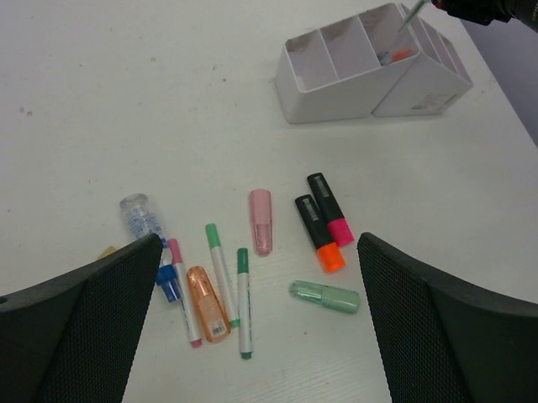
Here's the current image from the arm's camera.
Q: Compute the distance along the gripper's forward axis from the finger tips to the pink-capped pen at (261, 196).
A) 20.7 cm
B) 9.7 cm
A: A
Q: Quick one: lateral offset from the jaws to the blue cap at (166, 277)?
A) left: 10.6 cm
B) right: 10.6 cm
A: A
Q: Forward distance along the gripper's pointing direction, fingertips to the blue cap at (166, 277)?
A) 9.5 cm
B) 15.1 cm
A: A
